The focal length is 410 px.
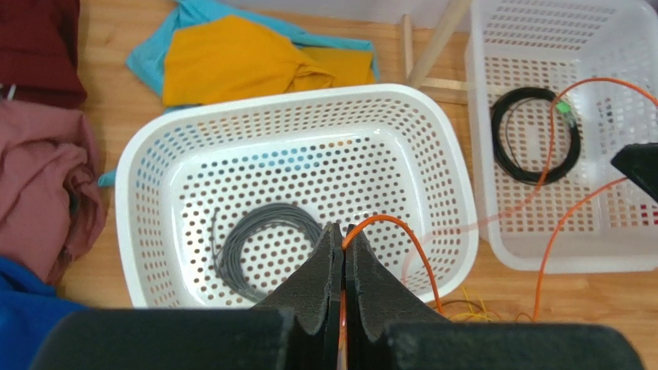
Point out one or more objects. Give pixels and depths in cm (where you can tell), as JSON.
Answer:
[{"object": "black coil", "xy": [494, 136]}, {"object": "grey coil", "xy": [236, 245], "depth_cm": 46.7}]

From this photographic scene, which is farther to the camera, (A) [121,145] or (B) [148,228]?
(A) [121,145]

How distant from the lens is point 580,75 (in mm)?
594

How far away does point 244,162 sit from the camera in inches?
19.39

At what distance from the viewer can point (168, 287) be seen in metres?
0.435

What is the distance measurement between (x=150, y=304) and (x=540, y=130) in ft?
1.766

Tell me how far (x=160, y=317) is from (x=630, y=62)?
675 mm

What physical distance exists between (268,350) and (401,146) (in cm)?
51.0

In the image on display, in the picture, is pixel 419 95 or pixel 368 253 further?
pixel 419 95

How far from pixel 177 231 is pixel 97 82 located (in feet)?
0.796

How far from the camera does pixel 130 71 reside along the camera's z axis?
1.822 feet

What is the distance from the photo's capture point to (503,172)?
1.806 feet

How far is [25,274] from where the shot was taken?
0.414 meters

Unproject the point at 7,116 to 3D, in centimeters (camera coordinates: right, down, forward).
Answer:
(-34.6, -7.4, 45.1)

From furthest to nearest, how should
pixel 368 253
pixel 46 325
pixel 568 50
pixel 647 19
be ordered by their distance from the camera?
1. pixel 568 50
2. pixel 647 19
3. pixel 46 325
4. pixel 368 253

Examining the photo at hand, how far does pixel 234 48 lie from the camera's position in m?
0.516

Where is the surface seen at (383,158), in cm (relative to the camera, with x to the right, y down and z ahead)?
(7.1, -3.4, 52.4)

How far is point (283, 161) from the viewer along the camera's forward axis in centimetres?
50.1
